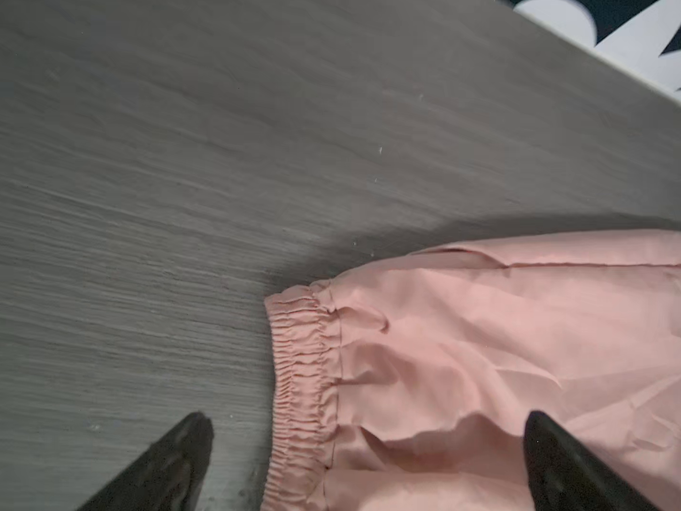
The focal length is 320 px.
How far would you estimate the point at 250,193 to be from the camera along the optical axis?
0.709ft

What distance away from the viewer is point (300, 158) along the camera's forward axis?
0.737 feet

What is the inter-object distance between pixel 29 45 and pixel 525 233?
1.163ft

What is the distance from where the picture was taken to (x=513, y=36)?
27.1 cm

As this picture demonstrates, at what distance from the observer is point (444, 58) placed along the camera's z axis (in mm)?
254

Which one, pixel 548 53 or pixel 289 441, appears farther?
pixel 548 53

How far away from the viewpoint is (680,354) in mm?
292

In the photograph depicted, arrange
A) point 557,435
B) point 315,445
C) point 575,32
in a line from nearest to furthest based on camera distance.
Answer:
point 557,435 → point 315,445 → point 575,32

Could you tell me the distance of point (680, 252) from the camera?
27.9cm

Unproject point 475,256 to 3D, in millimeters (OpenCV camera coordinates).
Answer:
(100, 0, 231)

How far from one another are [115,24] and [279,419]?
0.243 metres

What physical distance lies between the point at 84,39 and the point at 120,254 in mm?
120

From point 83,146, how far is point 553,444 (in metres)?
0.255

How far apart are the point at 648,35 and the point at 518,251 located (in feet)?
0.868

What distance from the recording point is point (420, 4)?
25.2 cm

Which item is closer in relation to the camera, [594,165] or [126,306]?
[126,306]

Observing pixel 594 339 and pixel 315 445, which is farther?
pixel 594 339

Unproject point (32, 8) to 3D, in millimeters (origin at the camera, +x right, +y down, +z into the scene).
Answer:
(-174, -131, 194)

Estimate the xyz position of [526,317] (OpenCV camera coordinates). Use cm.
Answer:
(14.3, 4.4, 23.7)

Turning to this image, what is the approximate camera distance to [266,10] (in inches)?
8.80

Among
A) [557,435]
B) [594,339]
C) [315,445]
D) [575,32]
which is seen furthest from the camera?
[575,32]

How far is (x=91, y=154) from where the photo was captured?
0.197 metres

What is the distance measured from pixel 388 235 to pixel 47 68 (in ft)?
0.737
